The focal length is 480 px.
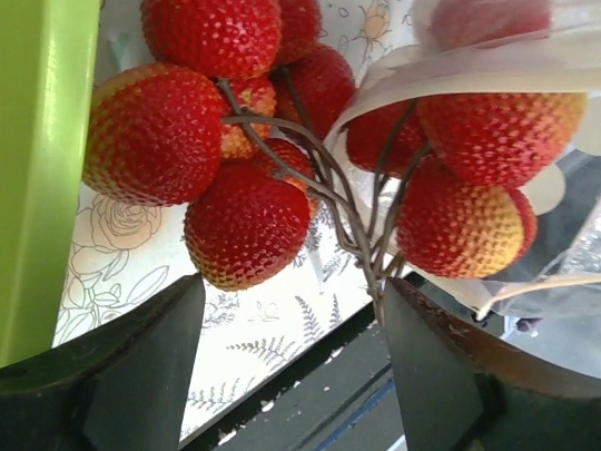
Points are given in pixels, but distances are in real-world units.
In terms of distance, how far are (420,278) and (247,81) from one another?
8.19 inches

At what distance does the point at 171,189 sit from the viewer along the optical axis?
0.134 m

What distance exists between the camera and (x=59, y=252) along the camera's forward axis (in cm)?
8.4

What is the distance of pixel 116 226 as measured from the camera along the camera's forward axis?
0.567ft

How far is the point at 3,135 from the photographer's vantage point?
0.083 m

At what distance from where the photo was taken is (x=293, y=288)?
0.791ft

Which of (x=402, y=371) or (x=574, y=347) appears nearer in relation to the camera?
(x=402, y=371)

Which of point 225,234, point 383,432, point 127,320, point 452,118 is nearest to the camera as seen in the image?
point 127,320

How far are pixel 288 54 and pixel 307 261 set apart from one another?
11.1cm

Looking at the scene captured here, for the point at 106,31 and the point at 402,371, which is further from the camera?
the point at 106,31

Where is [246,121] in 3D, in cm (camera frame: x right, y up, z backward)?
(-1.6, 3.1, -14.3)

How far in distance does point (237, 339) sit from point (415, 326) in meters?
0.138

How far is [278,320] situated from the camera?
241mm

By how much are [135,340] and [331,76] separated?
116 millimetres

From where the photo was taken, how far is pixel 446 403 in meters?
0.082

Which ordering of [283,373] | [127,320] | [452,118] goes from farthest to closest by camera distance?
[283,373] > [452,118] > [127,320]

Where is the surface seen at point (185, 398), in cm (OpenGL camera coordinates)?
(-3.0, -4.5, -12.3)

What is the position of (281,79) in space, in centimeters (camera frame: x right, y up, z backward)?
(-0.7, 5.1, -16.7)

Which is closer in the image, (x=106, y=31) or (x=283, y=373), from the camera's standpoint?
(x=106, y=31)

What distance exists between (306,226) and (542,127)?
75 millimetres

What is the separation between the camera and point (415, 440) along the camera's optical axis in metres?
0.104

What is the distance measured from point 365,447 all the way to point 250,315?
162 millimetres

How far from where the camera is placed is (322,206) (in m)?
0.236
